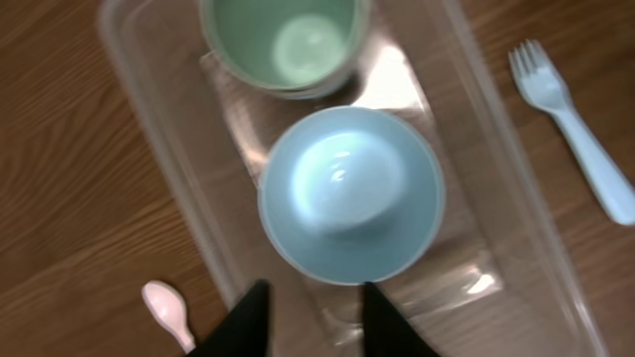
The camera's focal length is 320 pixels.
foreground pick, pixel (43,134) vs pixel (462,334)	pixel (462,334)
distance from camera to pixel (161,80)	292 mm
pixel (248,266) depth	299 mm
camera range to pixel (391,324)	67 mm
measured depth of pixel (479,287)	268 mm
